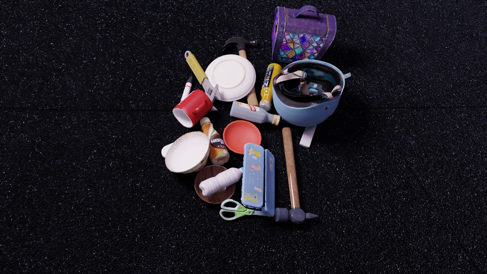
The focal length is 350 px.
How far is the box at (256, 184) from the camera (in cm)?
101.4
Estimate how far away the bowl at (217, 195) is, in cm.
102.2
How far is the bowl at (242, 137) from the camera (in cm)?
111.0
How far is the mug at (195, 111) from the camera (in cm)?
109.4
